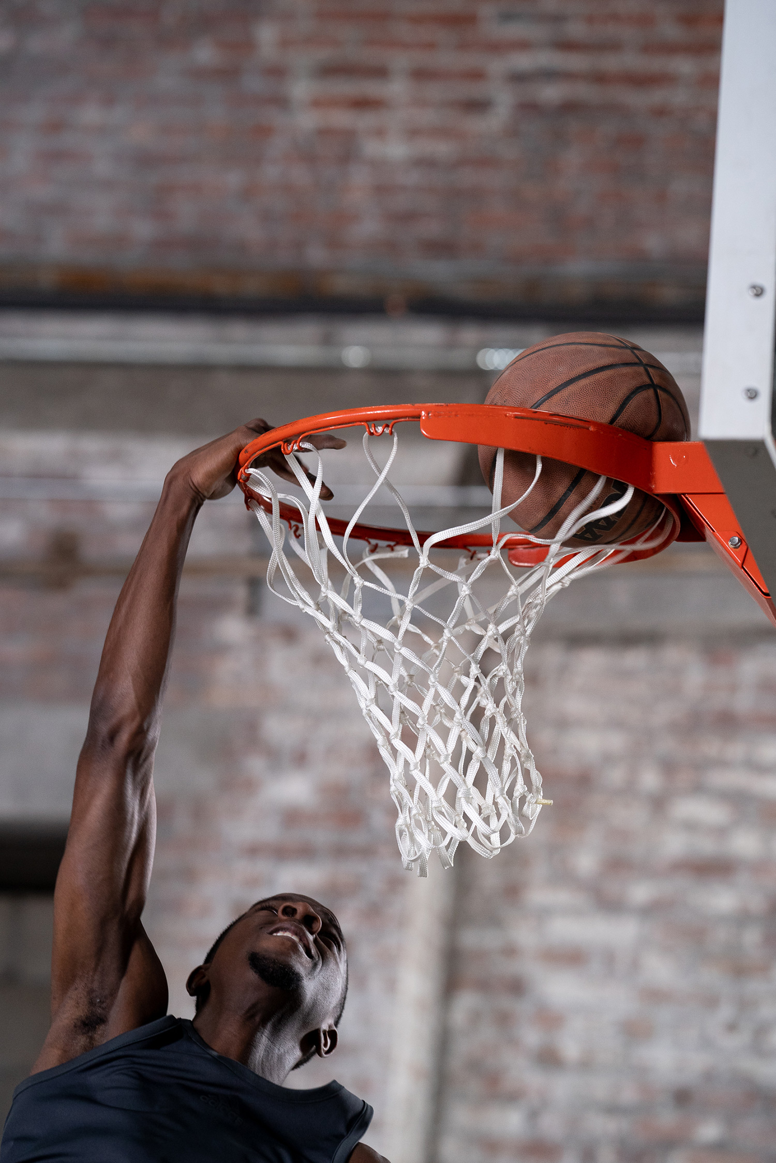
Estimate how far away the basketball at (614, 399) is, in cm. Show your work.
Edge pixels: (587, 332), (587, 545)
Physical size: about 21.0 cm
Size in the image = 545 - 332 = 213 px
Focal length: about 3590 px
Depth = focal length * physical size / size in the image = 3590 * 21.0 / 213 = 353.9 cm
